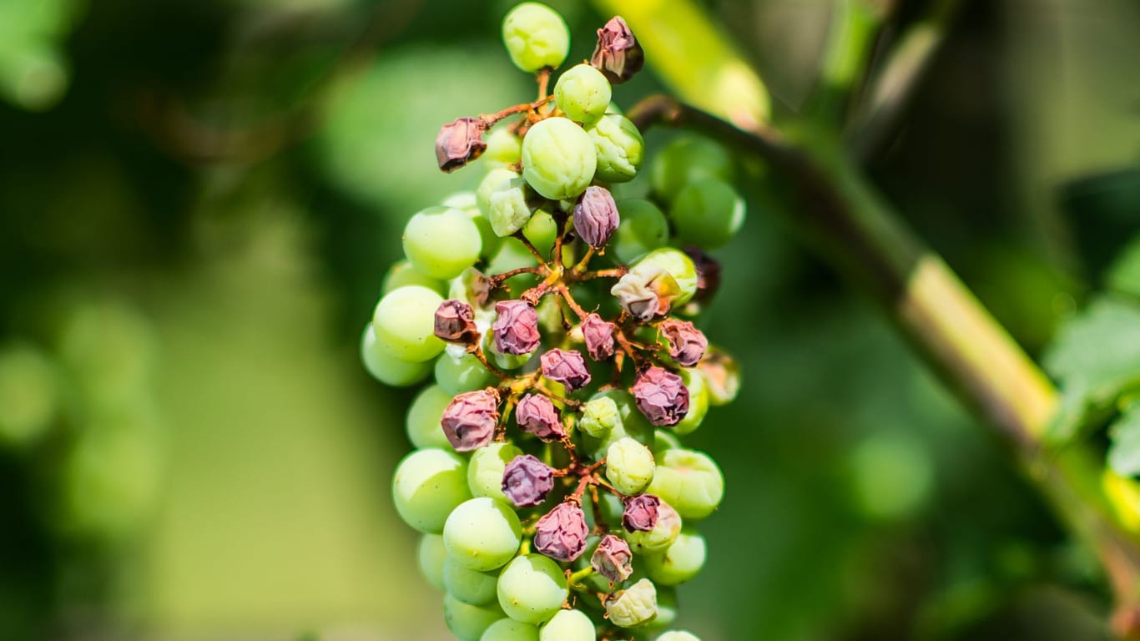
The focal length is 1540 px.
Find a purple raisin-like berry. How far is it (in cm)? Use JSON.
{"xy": [617, 52], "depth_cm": 23.3}
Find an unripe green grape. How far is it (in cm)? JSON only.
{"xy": [688, 165], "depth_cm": 26.4}
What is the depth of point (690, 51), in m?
0.346
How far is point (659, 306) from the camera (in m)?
0.229
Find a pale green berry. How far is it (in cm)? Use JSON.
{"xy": [557, 158], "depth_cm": 22.1}
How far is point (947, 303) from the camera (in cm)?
31.0
